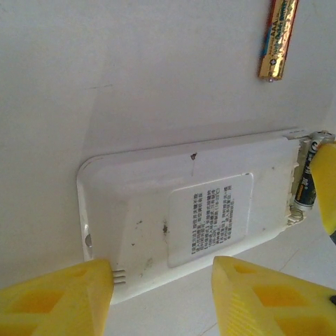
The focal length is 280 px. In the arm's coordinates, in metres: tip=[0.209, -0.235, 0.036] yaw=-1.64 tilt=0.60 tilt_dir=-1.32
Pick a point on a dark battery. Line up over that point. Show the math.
Dark battery: pixel (307, 178)
Going straight down, the gripper lands at: (154, 265)
Gap right in the image ~ 0.084 m
Gap up in the image ~ 0.018 m
Image right, in the arm's axes = (cos(yaw), sin(yaw)) = (cos(-1.64), sin(-1.64)) = (-0.069, -0.998)
Image up, in the arm's axes = (-sin(yaw), cos(yaw)) = (0.998, -0.069)
Move = gap right * image right + gap up * image up = 0.084 * (-0.069, -0.998) + 0.018 * (0.998, -0.069) = (0.012, -0.085) m
Goal = tip + move = (0.209, -0.235) + (0.012, -0.085) = (0.221, -0.320) m
Length of the move = sqrt(0.012**2 + (-0.085)**2) = 0.086 m
Lined up already (within 0.02 m)? 0.086 >= 0.02, so no
